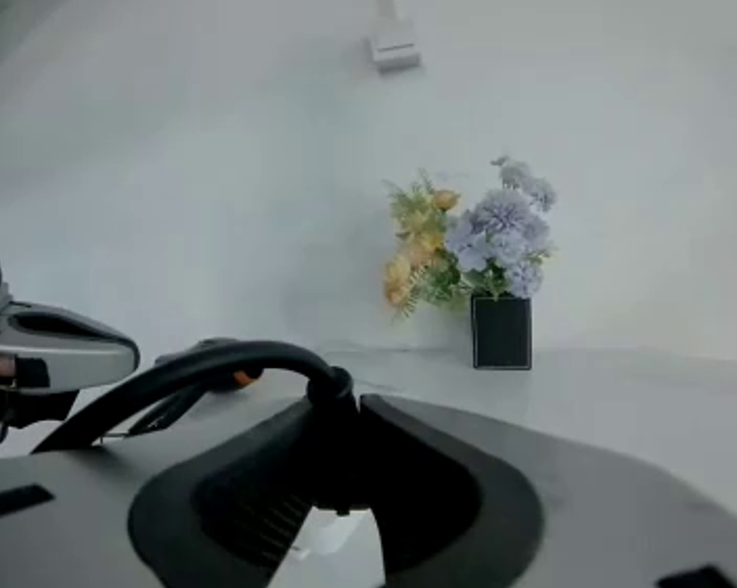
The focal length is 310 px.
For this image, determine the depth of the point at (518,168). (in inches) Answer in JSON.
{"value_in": 14.4}
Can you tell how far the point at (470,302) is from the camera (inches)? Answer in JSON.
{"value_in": 18.8}
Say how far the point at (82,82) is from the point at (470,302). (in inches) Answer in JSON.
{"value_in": 50.7}
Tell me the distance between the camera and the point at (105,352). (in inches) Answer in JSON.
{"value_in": 6.5}
